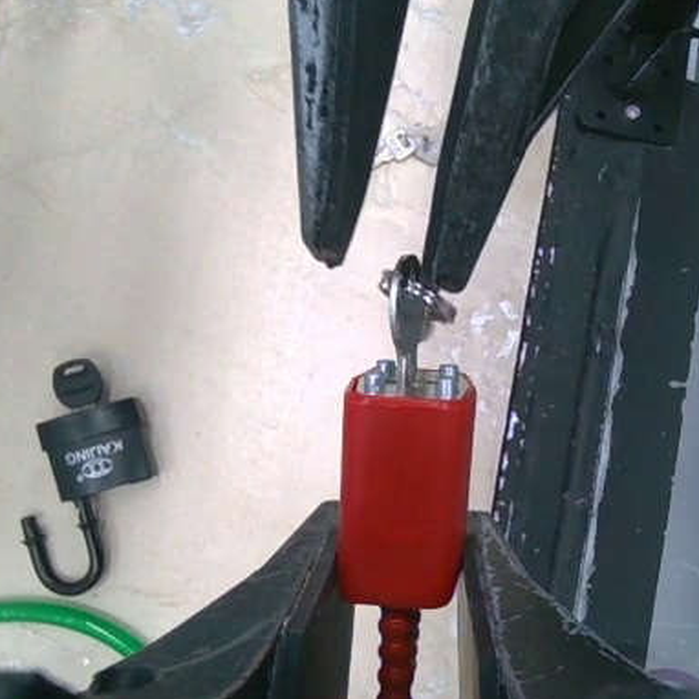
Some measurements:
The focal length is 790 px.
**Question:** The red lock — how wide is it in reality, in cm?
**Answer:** 1.8 centimeters

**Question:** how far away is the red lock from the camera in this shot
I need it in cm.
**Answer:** 10.9 centimeters

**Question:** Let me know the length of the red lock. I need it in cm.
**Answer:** 3.0 centimeters

